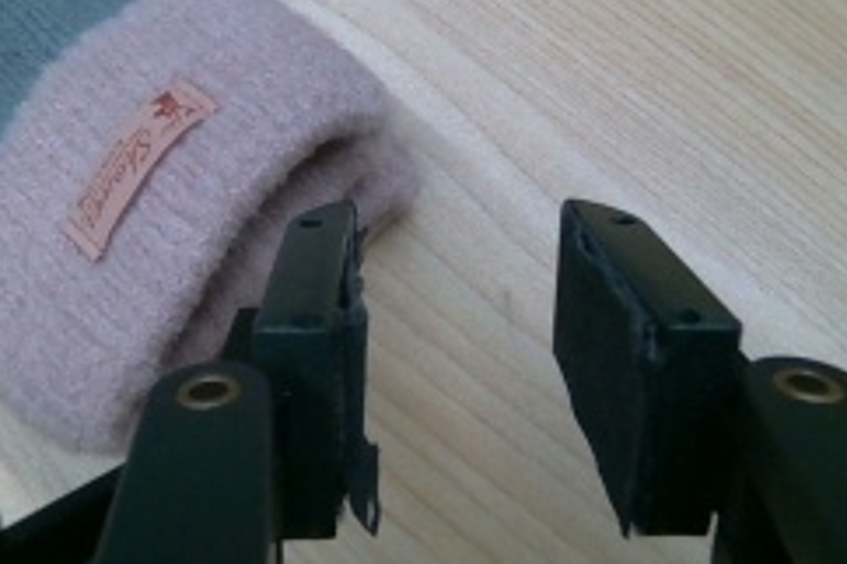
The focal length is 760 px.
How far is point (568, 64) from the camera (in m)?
0.175
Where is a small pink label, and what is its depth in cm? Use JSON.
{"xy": [180, 106], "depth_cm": 12.1}
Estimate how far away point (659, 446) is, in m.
0.075
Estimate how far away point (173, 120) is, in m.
0.120
